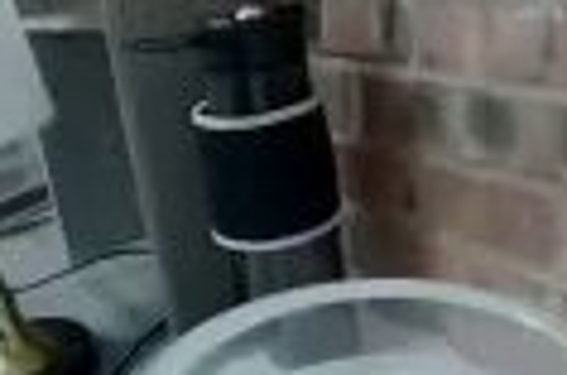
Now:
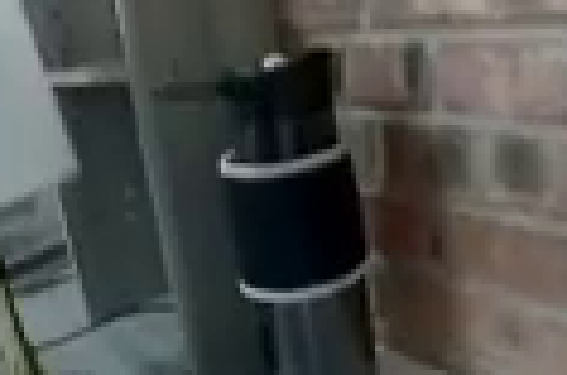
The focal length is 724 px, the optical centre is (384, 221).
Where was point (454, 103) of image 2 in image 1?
[428, 57]
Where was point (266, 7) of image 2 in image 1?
out of view
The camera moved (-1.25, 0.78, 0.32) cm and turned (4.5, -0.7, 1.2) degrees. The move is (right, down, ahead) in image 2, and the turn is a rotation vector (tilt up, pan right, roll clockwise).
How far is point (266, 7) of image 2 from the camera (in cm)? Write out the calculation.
In image 1: out of view, so can't triangulate
Depth by eye ~ 58.8 cm
